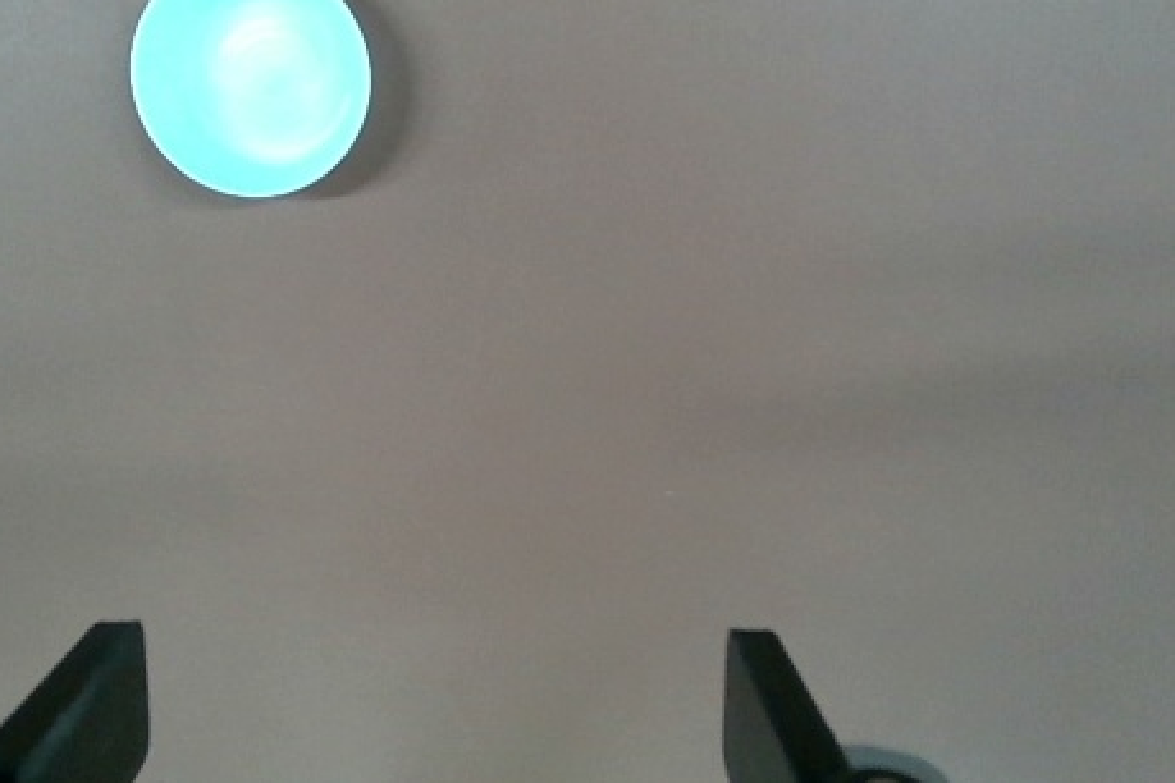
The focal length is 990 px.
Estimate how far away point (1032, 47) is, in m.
0.524
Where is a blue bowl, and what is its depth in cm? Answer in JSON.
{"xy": [252, 70], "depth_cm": 53.0}
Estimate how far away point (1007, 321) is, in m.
0.559
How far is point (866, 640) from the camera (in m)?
0.604
